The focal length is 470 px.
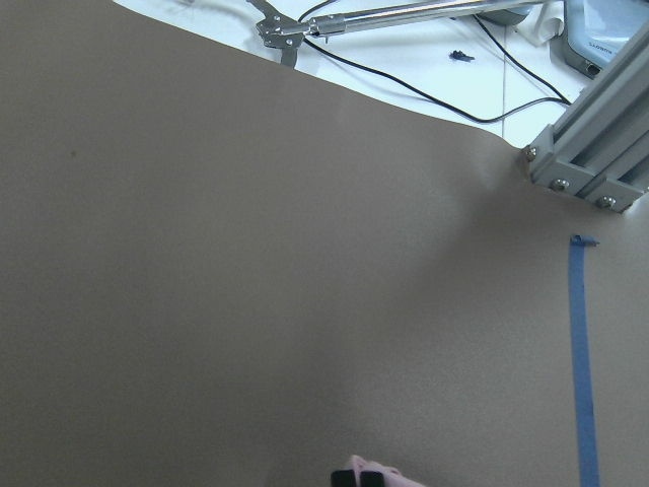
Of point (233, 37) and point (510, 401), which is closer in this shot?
point (510, 401)

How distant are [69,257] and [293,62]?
1.039ft

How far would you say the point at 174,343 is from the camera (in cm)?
20.1

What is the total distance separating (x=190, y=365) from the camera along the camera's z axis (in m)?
0.20

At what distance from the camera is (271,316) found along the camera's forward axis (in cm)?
21.7

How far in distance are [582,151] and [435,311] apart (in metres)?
0.14

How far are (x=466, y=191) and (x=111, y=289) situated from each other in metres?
0.20

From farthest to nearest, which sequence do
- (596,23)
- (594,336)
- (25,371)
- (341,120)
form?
1. (596,23)
2. (341,120)
3. (594,336)
4. (25,371)

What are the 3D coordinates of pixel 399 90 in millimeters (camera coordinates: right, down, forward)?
(76, -160, 484)

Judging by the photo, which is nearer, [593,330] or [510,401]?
[510,401]

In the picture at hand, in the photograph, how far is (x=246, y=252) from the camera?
0.23m

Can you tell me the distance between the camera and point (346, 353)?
216mm

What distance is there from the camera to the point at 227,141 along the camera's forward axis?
264 mm

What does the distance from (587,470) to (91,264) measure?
9.58 inches

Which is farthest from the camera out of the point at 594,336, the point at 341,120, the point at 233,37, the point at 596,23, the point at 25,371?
the point at 596,23

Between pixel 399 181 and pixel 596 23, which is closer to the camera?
pixel 399 181

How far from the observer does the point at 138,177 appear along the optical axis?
0.24m

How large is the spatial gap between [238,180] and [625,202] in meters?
0.24

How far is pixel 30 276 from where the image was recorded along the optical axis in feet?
0.66

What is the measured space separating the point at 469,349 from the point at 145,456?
15.2 centimetres

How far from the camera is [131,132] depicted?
0.25 m

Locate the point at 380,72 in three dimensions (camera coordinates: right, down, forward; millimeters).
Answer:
(58, -180, 489)

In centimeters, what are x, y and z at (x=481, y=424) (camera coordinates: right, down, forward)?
(7.1, 8.1, 21.4)
